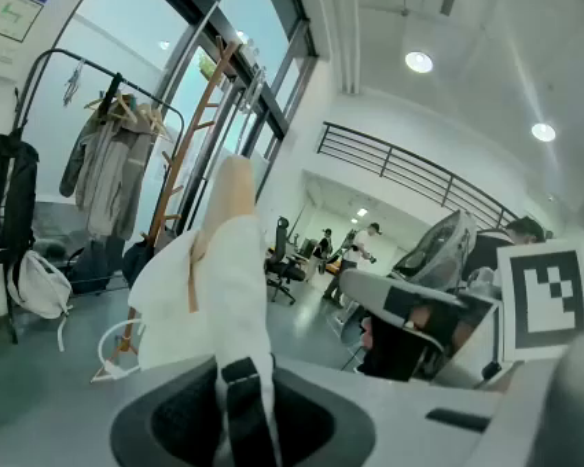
How far does pixel (x=344, y=164) lie from the point of view of this shot (feet)? Number only.
=> 15.9
What distance is there between pixel (x=344, y=164) and pixel (x=204, y=87) (feet)? Number only.
=> 12.2
What's the z-distance of pixel (x=90, y=298) from the camera (feet)? Number only.
=> 3.3
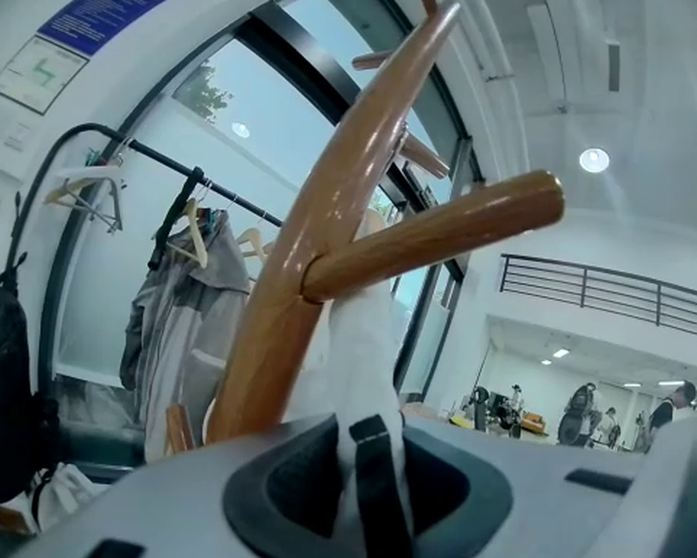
How far does the peg seen at (x=438, y=232) lie from the point of view of this shot (feet)? Number only.
=> 0.2
What distance is there between the peg seen at (x=438, y=232) and pixel (x=274, y=396) (feet)? Number only.
=> 0.3
What's the z-distance of pixel (x=274, y=396) from the camera (feet)? Number only.
=> 0.3
